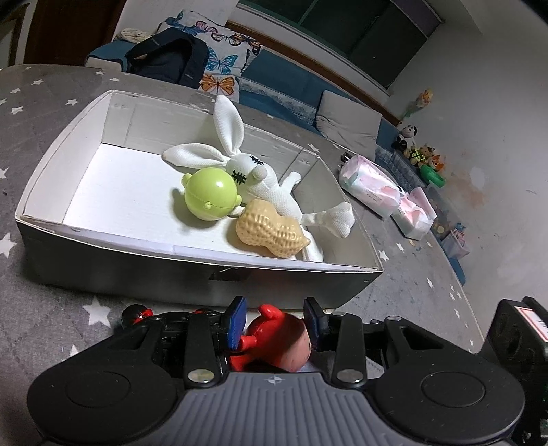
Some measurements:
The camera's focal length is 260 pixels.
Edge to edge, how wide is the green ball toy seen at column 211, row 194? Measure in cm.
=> about 4.8 cm
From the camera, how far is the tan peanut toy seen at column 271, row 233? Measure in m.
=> about 0.231 m
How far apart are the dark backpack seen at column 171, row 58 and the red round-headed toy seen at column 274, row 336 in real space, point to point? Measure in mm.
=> about 1266 mm
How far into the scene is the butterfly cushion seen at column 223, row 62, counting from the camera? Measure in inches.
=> about 47.8 in
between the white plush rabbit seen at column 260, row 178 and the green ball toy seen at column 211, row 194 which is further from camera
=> the white plush rabbit
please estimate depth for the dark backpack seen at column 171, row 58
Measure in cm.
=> about 88.7 cm
